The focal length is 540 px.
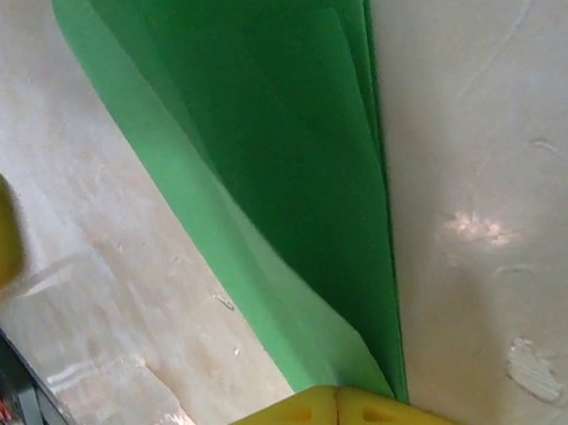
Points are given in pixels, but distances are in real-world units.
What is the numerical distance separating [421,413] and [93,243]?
0.408 ft

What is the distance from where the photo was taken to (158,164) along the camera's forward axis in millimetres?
121

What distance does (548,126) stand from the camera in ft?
0.173

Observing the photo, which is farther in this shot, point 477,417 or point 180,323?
point 180,323

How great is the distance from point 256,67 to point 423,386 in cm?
5.5

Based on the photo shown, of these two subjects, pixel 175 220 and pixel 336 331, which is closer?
pixel 336 331

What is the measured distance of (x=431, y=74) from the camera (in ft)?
0.203

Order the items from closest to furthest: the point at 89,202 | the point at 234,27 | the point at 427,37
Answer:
the point at 427,37 < the point at 234,27 < the point at 89,202

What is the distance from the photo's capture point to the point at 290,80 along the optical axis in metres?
0.078

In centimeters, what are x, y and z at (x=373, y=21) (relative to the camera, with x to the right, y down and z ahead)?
(1.1, -2.4, 6.6)

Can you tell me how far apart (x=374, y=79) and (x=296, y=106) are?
0.047 ft

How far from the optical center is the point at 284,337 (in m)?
0.100

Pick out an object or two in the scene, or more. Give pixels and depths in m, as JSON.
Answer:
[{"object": "folded layers", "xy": [268, 86], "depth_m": 0.083}]

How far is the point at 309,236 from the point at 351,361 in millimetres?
22

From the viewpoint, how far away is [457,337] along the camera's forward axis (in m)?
0.070

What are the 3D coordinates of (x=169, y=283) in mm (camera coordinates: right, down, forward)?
(-28, 18, 136)

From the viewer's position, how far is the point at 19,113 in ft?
0.625

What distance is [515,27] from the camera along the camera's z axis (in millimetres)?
52
